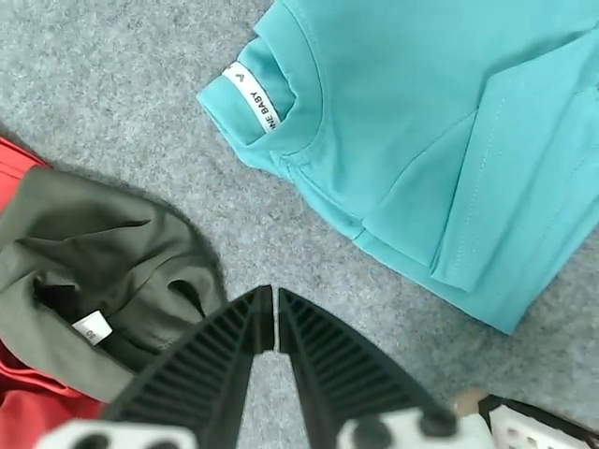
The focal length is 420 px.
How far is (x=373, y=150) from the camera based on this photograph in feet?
0.767

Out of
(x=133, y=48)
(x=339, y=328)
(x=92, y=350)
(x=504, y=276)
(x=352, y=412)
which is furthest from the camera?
(x=133, y=48)

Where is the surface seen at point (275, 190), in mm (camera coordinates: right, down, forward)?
(-13, -21, 251)

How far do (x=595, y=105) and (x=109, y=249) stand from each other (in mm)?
276

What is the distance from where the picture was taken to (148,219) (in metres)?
0.254

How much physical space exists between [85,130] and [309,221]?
0.507 ft

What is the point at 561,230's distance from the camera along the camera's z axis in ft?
0.736

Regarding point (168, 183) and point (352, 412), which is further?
point (168, 183)

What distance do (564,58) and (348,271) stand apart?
0.519 ft

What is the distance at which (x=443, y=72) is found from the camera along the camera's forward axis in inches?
8.95

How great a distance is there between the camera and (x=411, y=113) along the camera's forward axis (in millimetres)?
232

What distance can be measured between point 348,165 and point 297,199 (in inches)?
1.49

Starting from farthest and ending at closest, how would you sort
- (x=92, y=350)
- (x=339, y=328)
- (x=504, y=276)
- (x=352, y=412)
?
1. (x=504, y=276)
2. (x=92, y=350)
3. (x=339, y=328)
4. (x=352, y=412)

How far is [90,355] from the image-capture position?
0.207 meters

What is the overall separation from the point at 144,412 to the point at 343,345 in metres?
0.046

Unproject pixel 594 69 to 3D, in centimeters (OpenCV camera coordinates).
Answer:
(15.1, -7.9, 21.4)

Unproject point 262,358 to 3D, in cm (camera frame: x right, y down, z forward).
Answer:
(-2.2, 8.3, 26.2)

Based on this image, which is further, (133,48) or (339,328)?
(133,48)

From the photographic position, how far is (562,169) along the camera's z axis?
0.221 meters

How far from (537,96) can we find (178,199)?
0.687 feet

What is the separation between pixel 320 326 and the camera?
11.1cm

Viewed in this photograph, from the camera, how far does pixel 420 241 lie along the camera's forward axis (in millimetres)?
238
